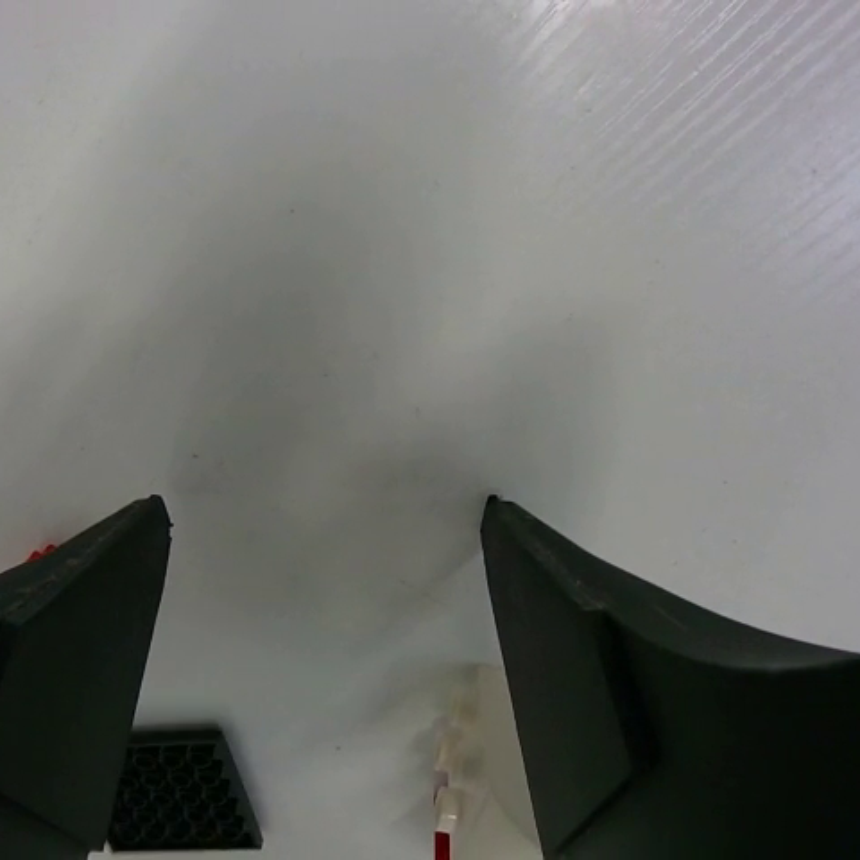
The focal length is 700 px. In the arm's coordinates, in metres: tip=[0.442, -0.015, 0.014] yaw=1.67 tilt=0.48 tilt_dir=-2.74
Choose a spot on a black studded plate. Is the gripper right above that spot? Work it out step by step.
Black studded plate: pixel (181, 798)
Spot straight below the gripper: (325, 509)
Gap right in the image: about -0.044 m
Gap up in the image: about -0.096 m
Image right, in the arm's axes = (cos(yaw), sin(yaw)) = (cos(1.67), sin(1.67)) = (-0.099, 0.995)
Image up, in the arm's axes = (-sin(yaw), cos(yaw)) = (-0.995, -0.099)
Move = gap right * image right + gap up * image up = -0.044 * (-0.099, 0.995) + (-0.096) * (-0.995, -0.099) = (0.100, -0.034) m
New position = tip + move = (0.442, -0.015) + (0.100, -0.034) = (0.542, -0.049) m
Length of the move = sqrt(0.100^2 + (-0.034)^2) = 0.106 m
Lined up (within 0.02 m)? 0.106 >= 0.02, so no
